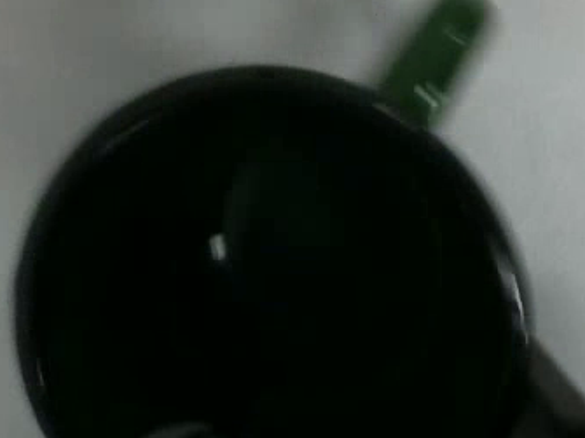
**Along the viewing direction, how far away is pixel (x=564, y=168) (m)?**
about 0.249 meters

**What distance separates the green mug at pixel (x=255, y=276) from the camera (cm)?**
about 24.4 centimeters

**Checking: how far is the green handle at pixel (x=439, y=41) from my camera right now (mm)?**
about 208 millimeters

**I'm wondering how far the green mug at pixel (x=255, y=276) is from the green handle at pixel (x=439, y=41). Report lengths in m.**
about 0.070 meters

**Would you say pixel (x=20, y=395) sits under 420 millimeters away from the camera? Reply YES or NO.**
YES

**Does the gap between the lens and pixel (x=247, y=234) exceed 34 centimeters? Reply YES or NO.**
NO

